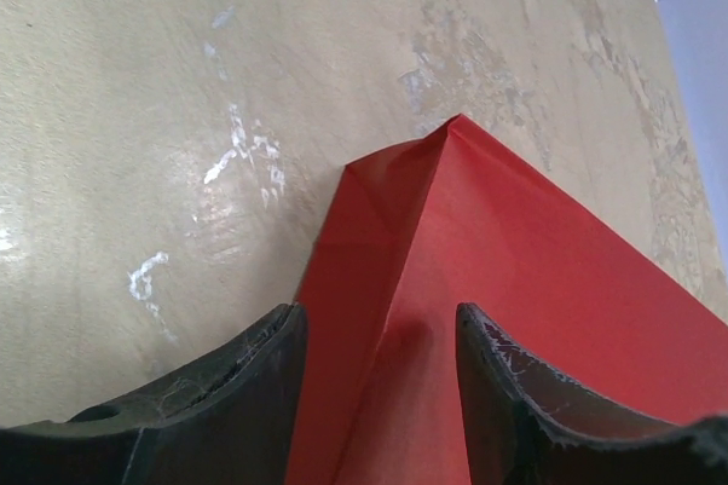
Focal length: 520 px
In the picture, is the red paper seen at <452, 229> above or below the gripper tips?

The red paper seen at <452, 229> appears above the gripper tips in the picture.

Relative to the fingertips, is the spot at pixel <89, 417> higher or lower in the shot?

In the shot, the spot at pixel <89, 417> appears lower than the fingertips.

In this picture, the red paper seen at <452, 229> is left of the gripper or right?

The red paper seen at <452, 229>? right.

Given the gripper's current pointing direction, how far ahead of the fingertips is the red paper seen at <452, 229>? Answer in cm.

About 3.4 cm, forward only.

